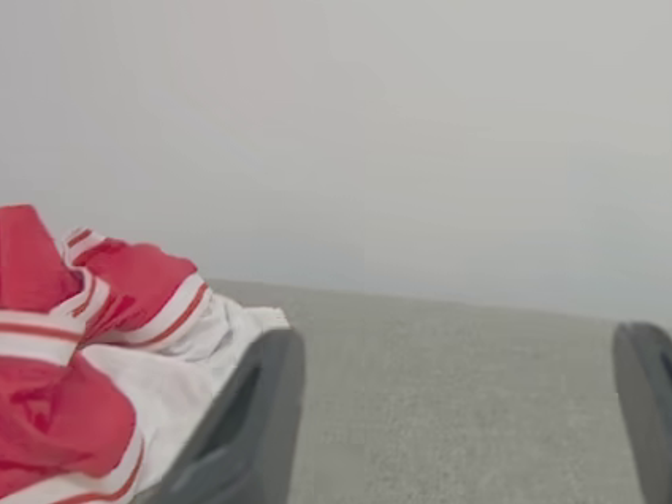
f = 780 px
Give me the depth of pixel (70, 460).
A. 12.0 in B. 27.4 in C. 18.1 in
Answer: A. 12.0 in
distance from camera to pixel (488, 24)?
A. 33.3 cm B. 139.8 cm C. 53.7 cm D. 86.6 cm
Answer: C. 53.7 cm
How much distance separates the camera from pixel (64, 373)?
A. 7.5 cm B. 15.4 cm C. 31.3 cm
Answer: C. 31.3 cm
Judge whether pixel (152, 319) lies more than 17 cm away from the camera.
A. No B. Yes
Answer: B. Yes
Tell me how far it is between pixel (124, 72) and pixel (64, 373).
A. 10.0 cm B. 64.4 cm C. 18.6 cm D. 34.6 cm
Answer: D. 34.6 cm
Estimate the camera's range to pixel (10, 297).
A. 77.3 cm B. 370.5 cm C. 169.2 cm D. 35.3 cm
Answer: D. 35.3 cm
